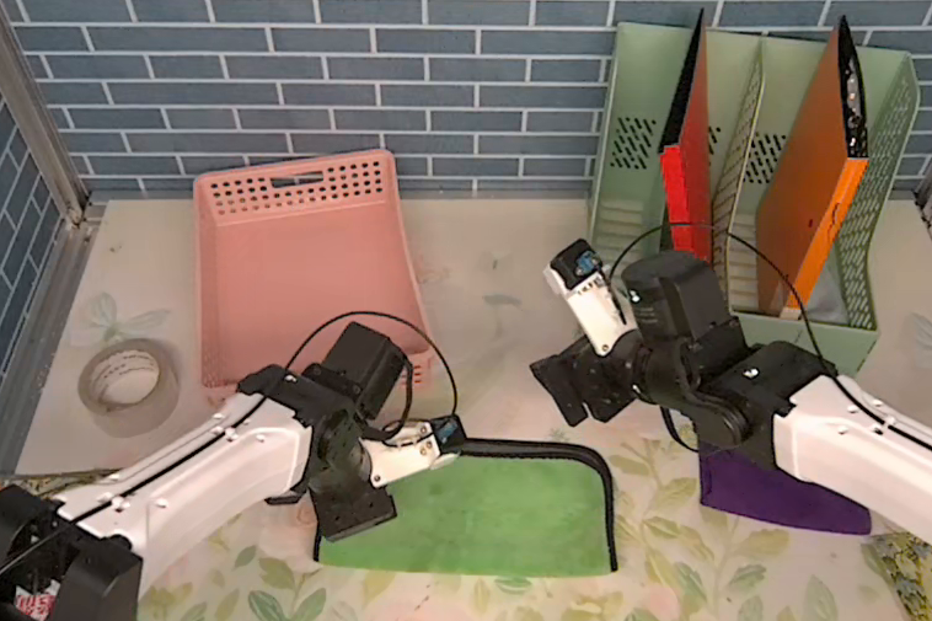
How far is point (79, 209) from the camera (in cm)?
125.0
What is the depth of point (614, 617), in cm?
87.4
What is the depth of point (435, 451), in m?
0.810
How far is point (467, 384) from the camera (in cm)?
104.5
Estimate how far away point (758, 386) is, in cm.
61.1
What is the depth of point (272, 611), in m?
0.876
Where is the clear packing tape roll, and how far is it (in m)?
(130, 386), 1.028 m
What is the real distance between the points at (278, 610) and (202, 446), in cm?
38.4
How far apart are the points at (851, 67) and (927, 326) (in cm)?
37.3
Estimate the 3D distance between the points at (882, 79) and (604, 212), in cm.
36.7
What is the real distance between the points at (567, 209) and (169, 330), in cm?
54.1
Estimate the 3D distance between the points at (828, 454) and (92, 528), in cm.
43.2
